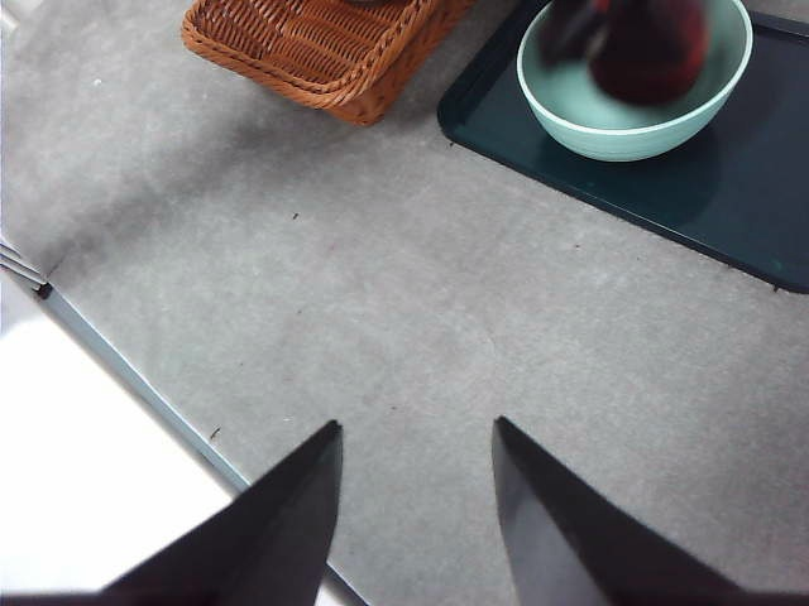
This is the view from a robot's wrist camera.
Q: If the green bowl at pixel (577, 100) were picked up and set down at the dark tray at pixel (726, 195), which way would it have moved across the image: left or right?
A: right
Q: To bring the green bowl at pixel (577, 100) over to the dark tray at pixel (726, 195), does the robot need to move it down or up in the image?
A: down
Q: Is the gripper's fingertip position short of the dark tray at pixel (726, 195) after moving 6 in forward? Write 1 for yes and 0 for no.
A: 1
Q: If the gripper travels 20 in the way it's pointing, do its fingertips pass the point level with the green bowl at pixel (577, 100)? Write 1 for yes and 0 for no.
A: 1
